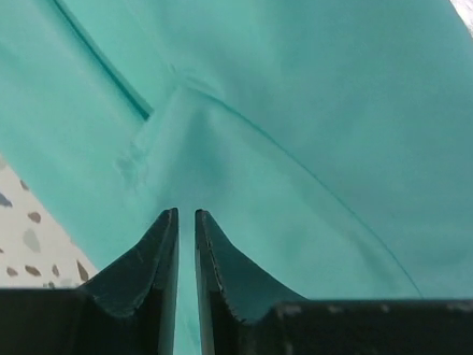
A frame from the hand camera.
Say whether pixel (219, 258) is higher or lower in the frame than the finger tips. lower
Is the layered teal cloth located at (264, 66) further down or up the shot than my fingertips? up
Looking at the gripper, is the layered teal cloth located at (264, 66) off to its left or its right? right
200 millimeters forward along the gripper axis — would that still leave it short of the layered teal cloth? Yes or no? no
